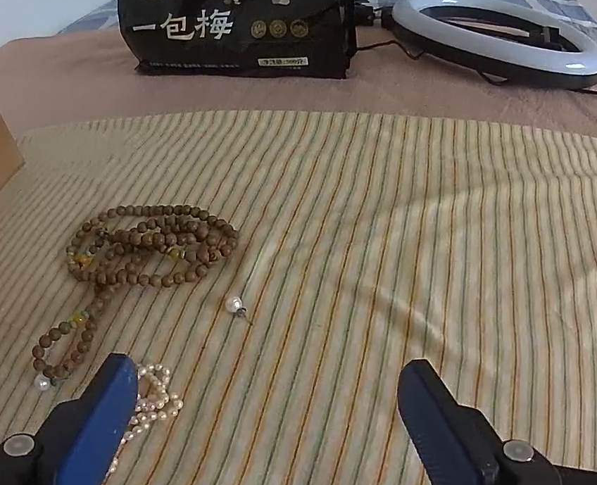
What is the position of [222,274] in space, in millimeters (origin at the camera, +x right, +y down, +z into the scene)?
(-41, 17, 231)

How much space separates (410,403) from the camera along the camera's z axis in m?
0.101

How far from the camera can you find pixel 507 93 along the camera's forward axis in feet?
1.125

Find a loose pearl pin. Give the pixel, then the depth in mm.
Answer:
[237,305], 211 mm

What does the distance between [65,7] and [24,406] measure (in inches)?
33.14

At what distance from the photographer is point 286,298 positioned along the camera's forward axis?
0.216m

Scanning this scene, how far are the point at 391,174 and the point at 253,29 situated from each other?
200 millimetres

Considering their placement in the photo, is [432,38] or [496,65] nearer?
[496,65]

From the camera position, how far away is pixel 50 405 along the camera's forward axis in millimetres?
181

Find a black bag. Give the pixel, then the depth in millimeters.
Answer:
[237,1], 354 millimeters

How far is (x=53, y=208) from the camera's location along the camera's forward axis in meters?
0.284

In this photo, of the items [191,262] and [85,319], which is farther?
[191,262]

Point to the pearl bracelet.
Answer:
(155, 398)

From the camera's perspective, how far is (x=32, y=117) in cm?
39.2

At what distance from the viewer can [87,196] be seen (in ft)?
0.945

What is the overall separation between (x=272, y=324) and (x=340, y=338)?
0.034 metres

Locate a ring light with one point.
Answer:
(498, 35)

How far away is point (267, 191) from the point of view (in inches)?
10.66

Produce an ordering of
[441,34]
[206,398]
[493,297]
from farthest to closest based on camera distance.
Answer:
[441,34], [493,297], [206,398]

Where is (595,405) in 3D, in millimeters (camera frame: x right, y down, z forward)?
(143, 76, 159)

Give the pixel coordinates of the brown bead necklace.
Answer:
[150,244]

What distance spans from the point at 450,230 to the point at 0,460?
0.757 feet
